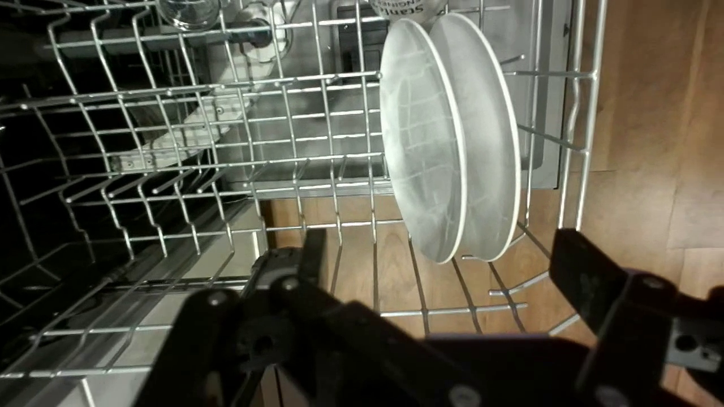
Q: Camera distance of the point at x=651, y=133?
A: approx. 96.8cm
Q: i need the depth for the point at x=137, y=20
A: approx. 40.9cm
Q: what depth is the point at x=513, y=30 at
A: approx. 40.1cm
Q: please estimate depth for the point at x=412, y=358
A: approx. 7.9cm
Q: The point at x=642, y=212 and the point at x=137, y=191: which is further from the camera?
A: the point at x=642, y=212
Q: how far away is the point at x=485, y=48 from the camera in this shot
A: approx. 26.5cm
